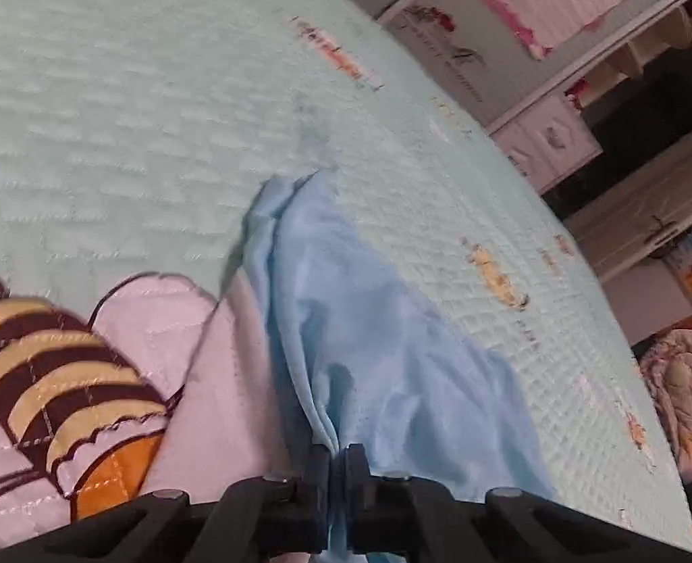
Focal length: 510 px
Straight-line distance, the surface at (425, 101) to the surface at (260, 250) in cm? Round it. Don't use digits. seventy centimetres
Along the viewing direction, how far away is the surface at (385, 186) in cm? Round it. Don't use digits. forty centimetres
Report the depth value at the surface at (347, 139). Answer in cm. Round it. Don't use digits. forty centimetres
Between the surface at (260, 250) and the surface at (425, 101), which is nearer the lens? the surface at (260, 250)
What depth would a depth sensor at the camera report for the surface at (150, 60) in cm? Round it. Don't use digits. twenty-five centimetres
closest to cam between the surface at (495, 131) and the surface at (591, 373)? the surface at (591, 373)
